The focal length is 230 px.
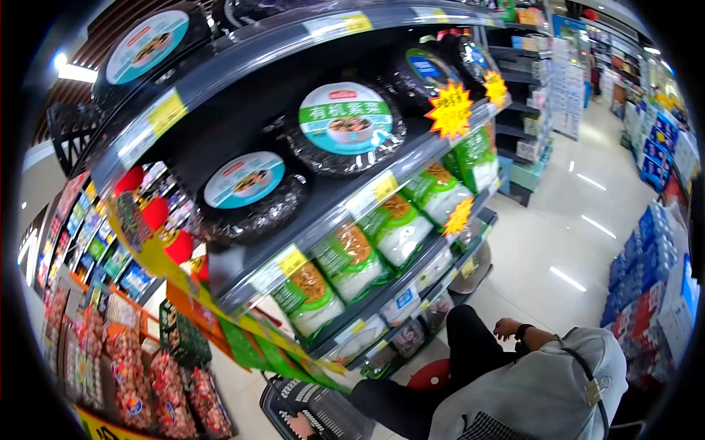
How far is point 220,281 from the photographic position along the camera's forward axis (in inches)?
11.39

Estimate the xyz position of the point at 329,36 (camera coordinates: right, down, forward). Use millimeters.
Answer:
(-37, -210, 180)

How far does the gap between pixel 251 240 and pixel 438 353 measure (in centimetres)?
108.4

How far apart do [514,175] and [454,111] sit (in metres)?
1.46

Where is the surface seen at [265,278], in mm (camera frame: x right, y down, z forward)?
(-137, 71, 288)

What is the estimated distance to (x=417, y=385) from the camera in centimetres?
64.7

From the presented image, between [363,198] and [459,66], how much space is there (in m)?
0.48

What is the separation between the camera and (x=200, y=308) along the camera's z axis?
0.695 ft

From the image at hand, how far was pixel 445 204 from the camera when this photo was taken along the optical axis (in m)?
0.61

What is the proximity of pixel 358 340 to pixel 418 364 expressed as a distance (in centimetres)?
54.4

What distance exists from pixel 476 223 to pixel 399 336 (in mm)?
555

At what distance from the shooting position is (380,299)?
54.2 centimetres

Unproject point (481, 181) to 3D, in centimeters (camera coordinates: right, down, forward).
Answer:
(36.6, -14.4, 62.5)

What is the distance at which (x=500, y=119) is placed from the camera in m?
1.24

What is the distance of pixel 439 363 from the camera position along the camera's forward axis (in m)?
0.68

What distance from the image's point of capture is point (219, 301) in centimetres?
26.3

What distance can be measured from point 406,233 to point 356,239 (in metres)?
0.14

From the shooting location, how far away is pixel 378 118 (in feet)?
1.10
